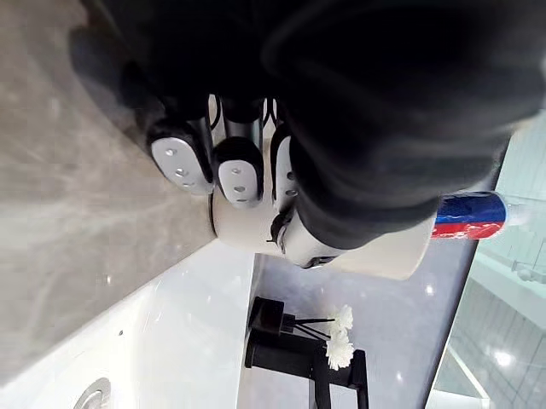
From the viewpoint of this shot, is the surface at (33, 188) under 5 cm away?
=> no
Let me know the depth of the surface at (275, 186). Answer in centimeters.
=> 10.7 cm
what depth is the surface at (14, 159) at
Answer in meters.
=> 0.062 m
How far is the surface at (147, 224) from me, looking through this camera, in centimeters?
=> 11.9 cm
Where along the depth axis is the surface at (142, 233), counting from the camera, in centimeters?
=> 11.8 cm
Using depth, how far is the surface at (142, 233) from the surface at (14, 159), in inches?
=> 2.4 in
